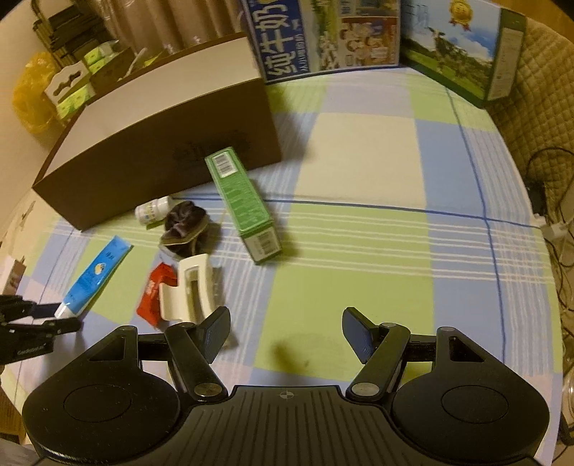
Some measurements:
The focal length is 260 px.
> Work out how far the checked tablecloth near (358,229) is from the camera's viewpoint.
around 0.260m
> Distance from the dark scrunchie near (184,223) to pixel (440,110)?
around 0.406m
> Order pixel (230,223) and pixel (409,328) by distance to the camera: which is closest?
pixel (409,328)
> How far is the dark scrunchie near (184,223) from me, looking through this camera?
around 0.254m
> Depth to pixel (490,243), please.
around 0.224m
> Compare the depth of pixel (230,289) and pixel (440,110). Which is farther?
pixel (440,110)
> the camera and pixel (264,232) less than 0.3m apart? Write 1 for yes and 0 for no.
1
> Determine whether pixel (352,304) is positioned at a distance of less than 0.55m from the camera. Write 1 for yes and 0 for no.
1
